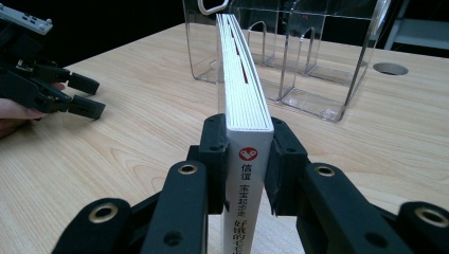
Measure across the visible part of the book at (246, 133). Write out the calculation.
True size: about 1.7 cm
Edge pixels: (226, 134), (273, 132)
Apparent size = sqrt((273 - 226)^2 + (134 - 132)^2) = 47 px
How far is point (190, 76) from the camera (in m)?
0.405
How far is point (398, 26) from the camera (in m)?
1.427
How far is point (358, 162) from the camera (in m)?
0.227
